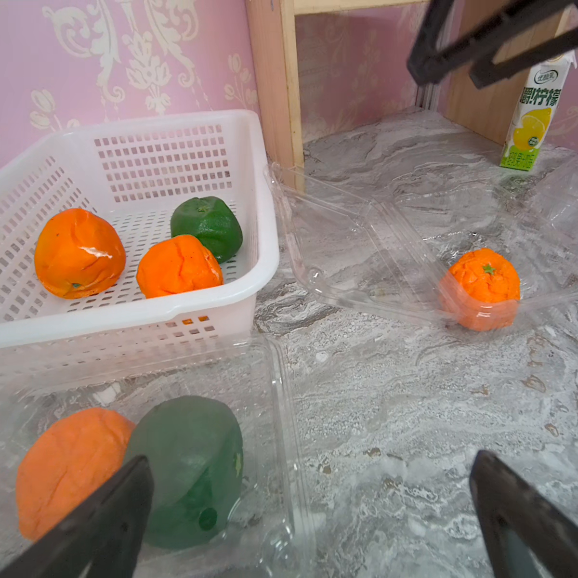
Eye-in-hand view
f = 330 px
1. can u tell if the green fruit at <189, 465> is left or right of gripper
left
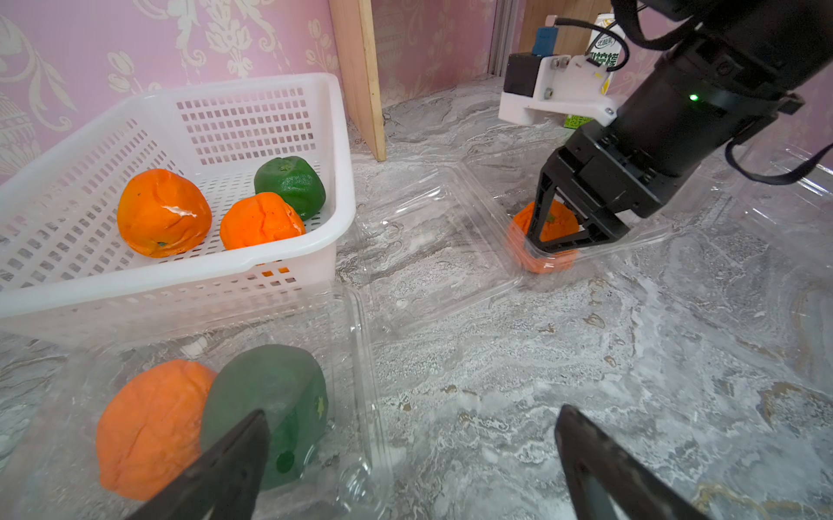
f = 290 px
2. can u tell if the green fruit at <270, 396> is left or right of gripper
left
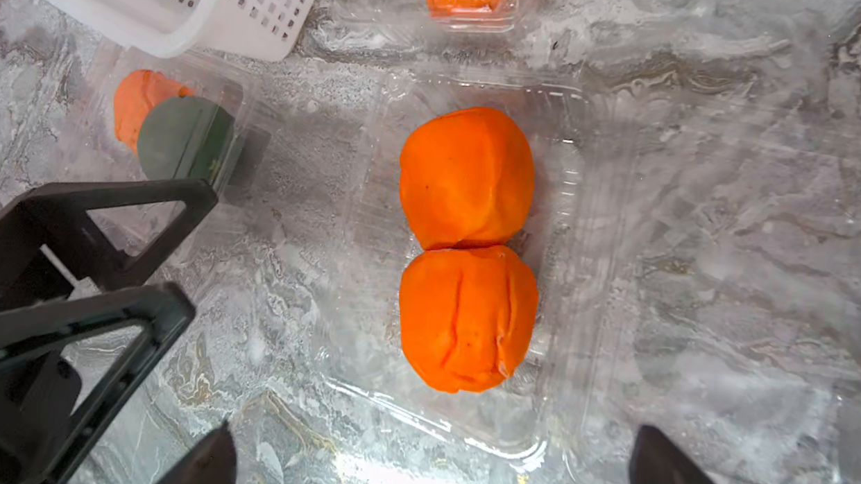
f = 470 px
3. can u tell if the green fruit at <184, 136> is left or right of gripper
left
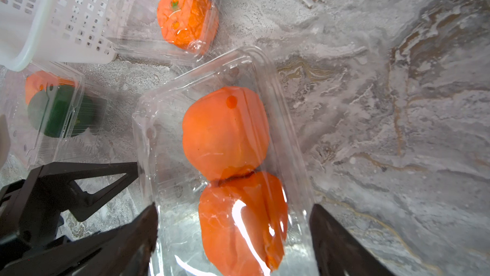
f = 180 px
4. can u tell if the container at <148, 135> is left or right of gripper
left
